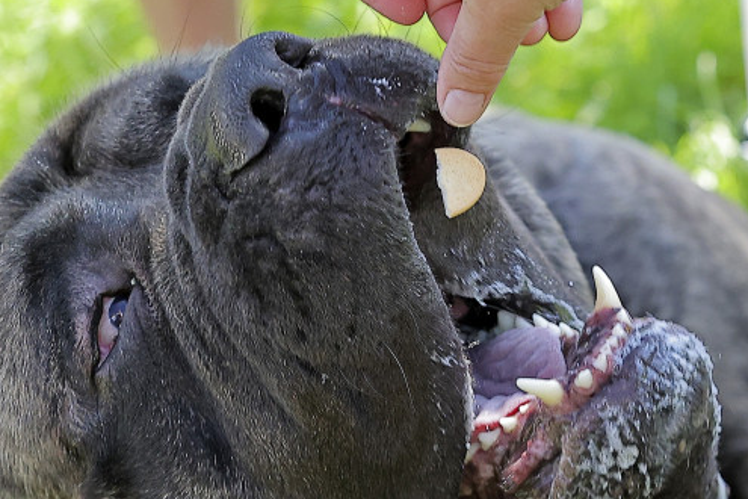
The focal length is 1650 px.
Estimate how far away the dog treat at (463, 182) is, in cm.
242.6
